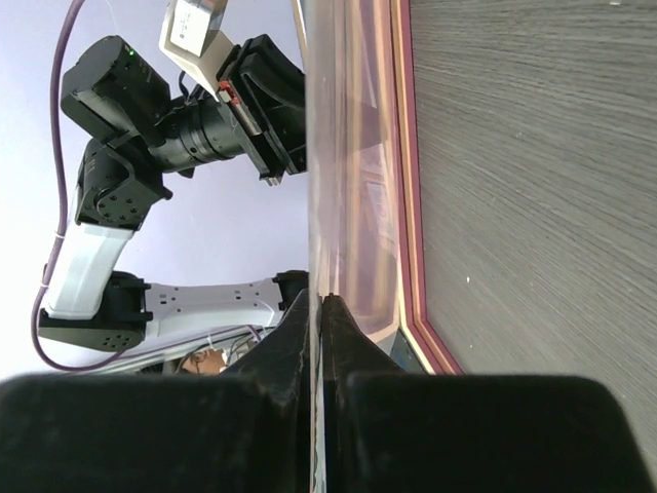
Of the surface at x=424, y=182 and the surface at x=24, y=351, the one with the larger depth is the surface at x=24, y=351.
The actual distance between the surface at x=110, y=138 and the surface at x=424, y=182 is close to 264 millimeters.
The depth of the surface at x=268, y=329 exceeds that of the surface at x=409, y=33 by 407 millimeters.
